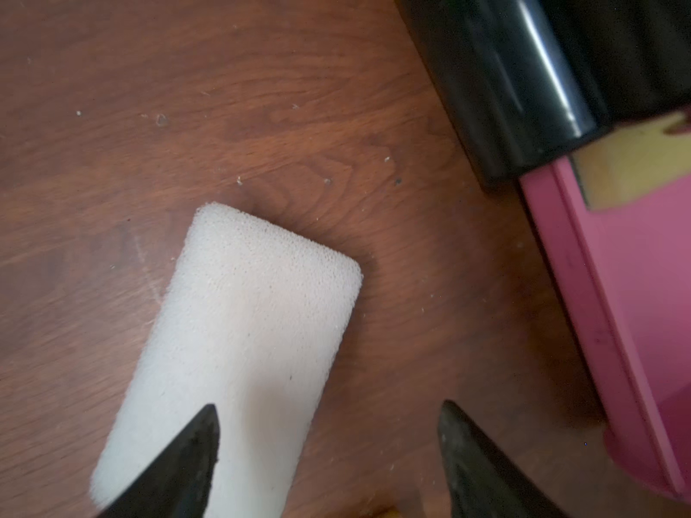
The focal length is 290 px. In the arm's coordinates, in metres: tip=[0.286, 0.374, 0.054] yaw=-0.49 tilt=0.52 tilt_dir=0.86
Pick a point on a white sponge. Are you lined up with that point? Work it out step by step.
White sponge: at (254, 315)
Where the gripper would land: (326, 395)
Error right in the picture ≈ -0.028 m
Error up in the picture ≈ 0.029 m
Picture right, in the arm's axes = (cos(yaw), sin(yaw)) = (cos(-0.49), sin(-0.49)) = (0.882, -0.471)
Picture up, in the arm's axes = (-sin(yaw), cos(yaw)) = (0.471, 0.882)
Move = error right × picture right + error up × picture up = -0.028 × (0.882, -0.471) + 0.029 × (0.471, 0.882) = (-0.011, 0.039) m
Target = tip + move = (0.286, 0.374) + (-0.011, 0.039) = (0.275, 0.413) m
Length of the move = √((-0.011)² + 0.039²) = 0.041 m
Lined up (within 0.02 m)? 0.041 ≥ 0.02, so no
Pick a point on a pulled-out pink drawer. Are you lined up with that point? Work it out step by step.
Pulled-out pink drawer: at (654, 263)
Where the gripper would land: (326, 395)
Error right in the picture ≈ 0.183 m
Error up in the picture ≈ 0.050 m
Picture right, in the arm's axes = (cos(yaw), sin(yaw)) = (cos(-0.49), sin(-0.49)) = (0.882, -0.471)
Picture up, in the arm's axes = (-sin(yaw), cos(yaw)) = (0.471, 0.882)
Move = error right × picture right + error up × picture up = 0.183 × (0.882, -0.471) + 0.050 × (0.471, 0.882) = (0.185, -0.042) m
Target = tip + move = (0.286, 0.374) + (0.185, -0.042) = (0.471, 0.332) m
Length of the move = √(0.185² + (-0.042)²) = 0.190 m
Lined up (within 0.02 m)? 0.190 ≥ 0.02, so no
